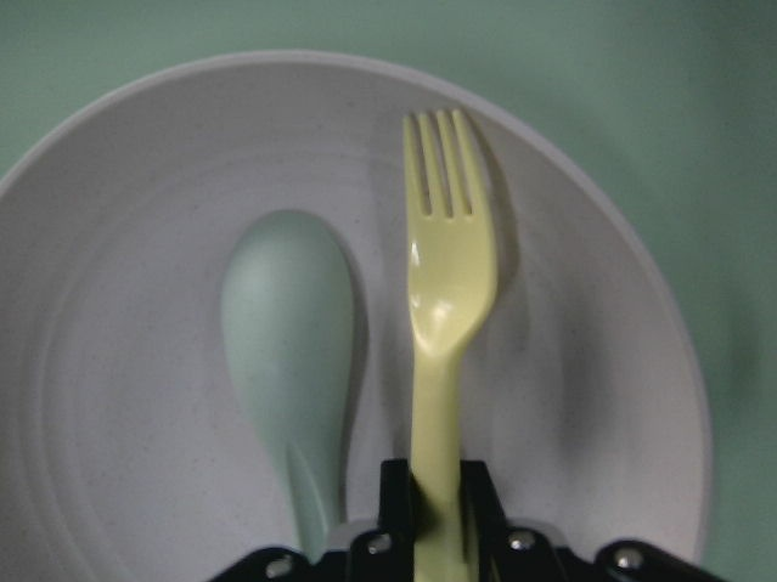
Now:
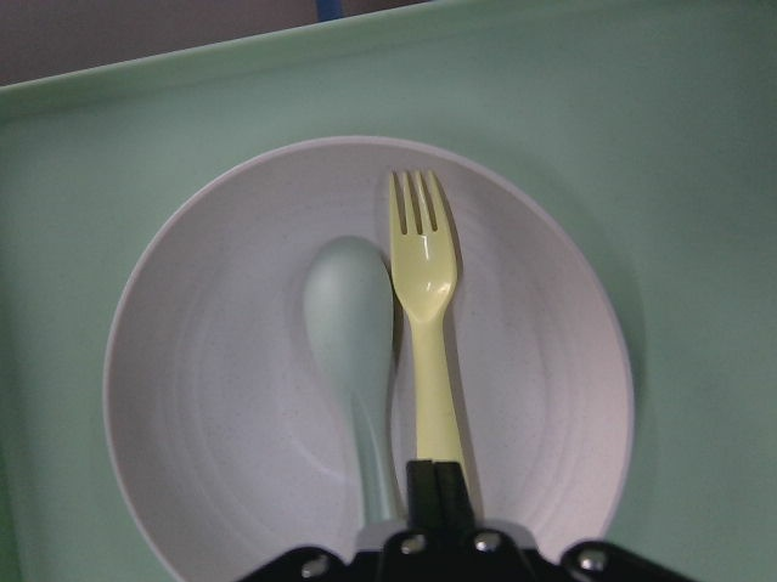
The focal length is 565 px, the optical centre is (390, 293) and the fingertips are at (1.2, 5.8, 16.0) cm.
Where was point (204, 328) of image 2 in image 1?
[80, 336]
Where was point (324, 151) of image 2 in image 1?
[249, 73]
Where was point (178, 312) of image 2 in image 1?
[38, 313]
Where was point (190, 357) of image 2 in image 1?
[60, 377]
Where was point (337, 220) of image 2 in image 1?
[274, 187]
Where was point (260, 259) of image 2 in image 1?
[160, 240]
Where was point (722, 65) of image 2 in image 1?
out of view
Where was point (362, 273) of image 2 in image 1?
[307, 270]
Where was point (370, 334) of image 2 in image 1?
[316, 360]
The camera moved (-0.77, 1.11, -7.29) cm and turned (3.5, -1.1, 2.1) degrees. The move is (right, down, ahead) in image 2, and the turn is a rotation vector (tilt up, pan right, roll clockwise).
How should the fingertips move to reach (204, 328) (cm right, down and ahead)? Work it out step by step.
In image 1: (80, 336)
Lens distortion: small
Without the rotation = (80, 336) rotated by (-3.5, 1.1, -2.1) degrees = (94, 381)
Parallax in x = 94 - 204 = -110 px
Pixels from centre = 94 - 390 = -296 px
Depth = (focal length * move right - pixels from centre * move ahead) / parallax = (565 * (-0.77) - (-296) * (-7.29)) / (-110) = (-435.05 - 2157.84) / (-110) = -2592.89 / (-110) = 23.6 cm
Right of the camera = (x - centre x) * depth / focal length = (204 - 390) * 23.6 / 565 = -7.8 cm
Down from the camera = (y - centre y) * depth / focal length = (328 - 293) * 23.6 / 565 = 1.5 cm
Offset = (right, down, depth) - fingertips = (-7.8, 1.5, 23.6) - (1.2, 5.8, 16.0) = (-9.0, -4.3, 7.6) cm
Would closing now pinch that exact spot? no
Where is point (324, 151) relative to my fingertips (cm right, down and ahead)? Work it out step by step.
In image 1: (249, 73)
Lens distortion: small
Without the rotation = (249, 73) rotated by (-3.5, 1.1, -2.1) degrees = (256, 118)
Parallax in x = 256 - 324 = -68 px
Pixels from centre = 256 - 390 = -134 px
Depth = (focal length * move right - pixels from centre * move ahead) / parallax = (565 * (-0.77) - (-134) * (-7.29)) / (-68) = (-435.05 - 976.86) / (-68) = -1411.91 / (-68) = 20.8 cm
Right of the camera = (x - centre x) * depth / focal length = (324 - 390) * 20.8 / 565 = -2.4 cm
Down from the camera = (y - centre y) * depth / focal length = (151 - 293) * 20.8 / 565 = -5.2 cm
Offset = (right, down, depth) - fingertips = (-2.4, -5.2, 20.8) - (1.2, 5.8, 16.0) = (-3.6, -11.0, 4.8) cm
Would closing now pinch that exact spot? no
